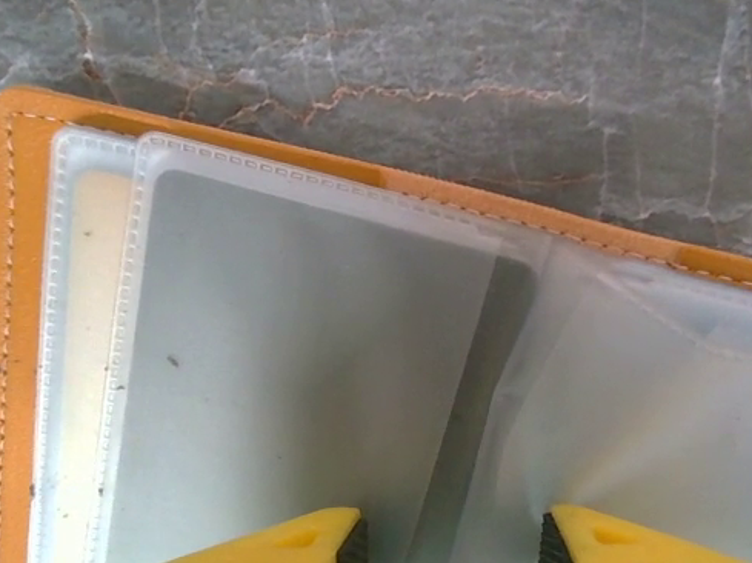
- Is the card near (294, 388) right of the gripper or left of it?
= left
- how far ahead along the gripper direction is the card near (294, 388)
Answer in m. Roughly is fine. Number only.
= 0.01
